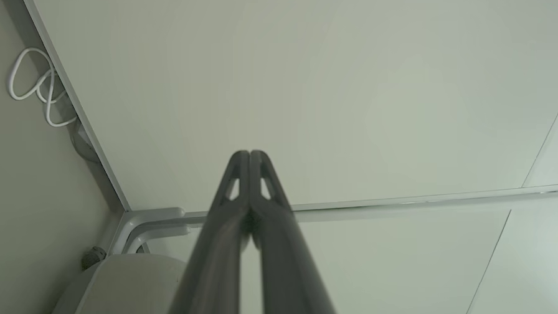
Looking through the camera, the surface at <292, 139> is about 77.8 centimeters away.
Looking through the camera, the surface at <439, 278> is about 111.4 centimeters away.
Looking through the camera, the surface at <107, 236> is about 90.2 centimeters away.
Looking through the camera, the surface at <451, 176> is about 86.5 centimeters away.
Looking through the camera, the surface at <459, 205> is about 90.4 centimeters away.
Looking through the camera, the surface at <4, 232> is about 54.9 centimeters away.
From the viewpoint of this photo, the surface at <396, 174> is 85.9 centimeters away.
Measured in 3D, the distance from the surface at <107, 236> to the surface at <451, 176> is 100.7 centimeters.
